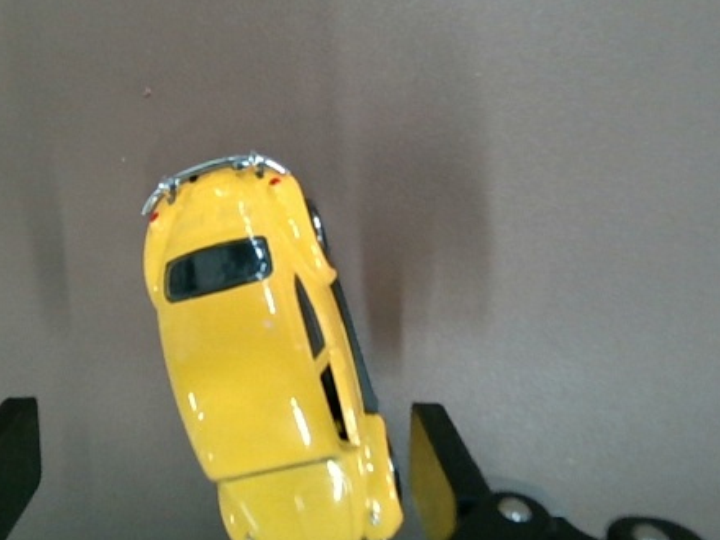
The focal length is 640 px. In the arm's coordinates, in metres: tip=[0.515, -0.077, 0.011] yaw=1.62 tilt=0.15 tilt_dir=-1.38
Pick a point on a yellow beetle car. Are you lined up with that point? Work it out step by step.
Yellow beetle car: at (274, 395)
Going straight down, the gripper lands at: (230, 416)
Gap right in the image ~ 0.014 m
Gap up in the image ~ 0.013 m
Image right, in the arm's axes = (cos(yaw), sin(yaw)) = (cos(1.62), sin(1.62)) = (-0.049, 0.999)
Image up, in the arm's axes = (-sin(yaw), cos(yaw)) = (-0.999, -0.049)
Move = gap right * image right + gap up * image up = 0.014 * (-0.049, 0.999) + 0.013 * (-0.999, -0.049) = (-0.014, 0.013) m
Target = tip + move = (0.515, -0.077) + (-0.014, 0.013) = (0.501, -0.064) m
Distance to move = sqrt((-0.014)**2 + 0.013**2) = 0.019 m
Lined up (within 0.02 m)? 0.019 < 0.02, so yes
